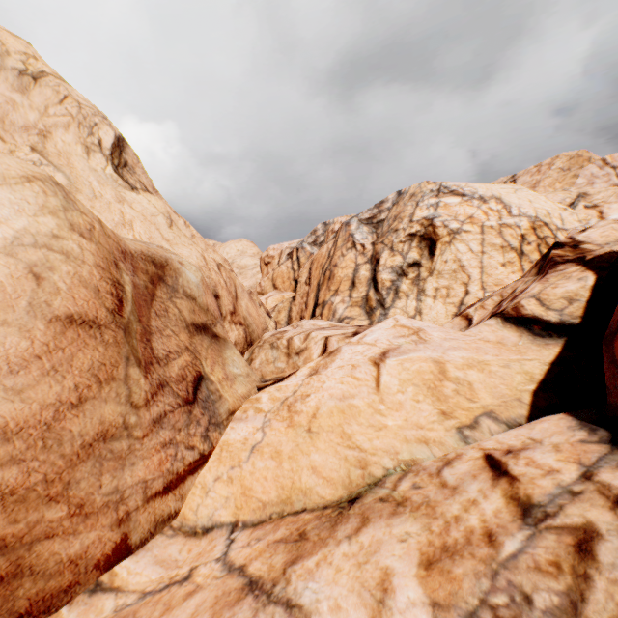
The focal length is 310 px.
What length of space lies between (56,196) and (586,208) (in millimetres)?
40109

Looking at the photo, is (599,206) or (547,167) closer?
(599,206)

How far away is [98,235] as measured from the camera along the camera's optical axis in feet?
19.4

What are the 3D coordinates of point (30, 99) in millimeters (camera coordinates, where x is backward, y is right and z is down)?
(-11000, -9917, -7442)

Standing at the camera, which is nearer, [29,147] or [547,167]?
[29,147]

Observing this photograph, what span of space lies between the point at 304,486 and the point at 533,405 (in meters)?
4.78

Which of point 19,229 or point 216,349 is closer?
point 19,229

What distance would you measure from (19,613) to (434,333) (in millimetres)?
9361

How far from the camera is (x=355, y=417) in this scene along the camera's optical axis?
6660 millimetres

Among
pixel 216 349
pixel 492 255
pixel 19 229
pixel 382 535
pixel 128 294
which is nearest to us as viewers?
pixel 382 535

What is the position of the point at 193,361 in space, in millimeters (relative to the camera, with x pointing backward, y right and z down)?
(-7594, -2836, 1293)

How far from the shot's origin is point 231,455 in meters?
6.92

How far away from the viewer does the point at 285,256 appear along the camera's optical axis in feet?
137

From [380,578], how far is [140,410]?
14.9ft

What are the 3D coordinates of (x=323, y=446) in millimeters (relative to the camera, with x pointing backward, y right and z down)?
(-6402, 290, 2851)

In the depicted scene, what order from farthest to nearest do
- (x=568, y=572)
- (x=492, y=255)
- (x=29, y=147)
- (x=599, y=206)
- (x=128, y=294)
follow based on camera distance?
(x=599, y=206) > (x=492, y=255) > (x=29, y=147) > (x=128, y=294) > (x=568, y=572)

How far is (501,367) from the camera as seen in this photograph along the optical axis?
6.73 m

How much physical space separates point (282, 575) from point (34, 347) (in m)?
4.74

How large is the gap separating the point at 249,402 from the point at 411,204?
18348 mm

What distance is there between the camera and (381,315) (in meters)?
19.5

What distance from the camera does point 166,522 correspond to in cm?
618

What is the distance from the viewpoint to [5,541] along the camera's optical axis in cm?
414

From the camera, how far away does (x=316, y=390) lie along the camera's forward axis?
7469 mm
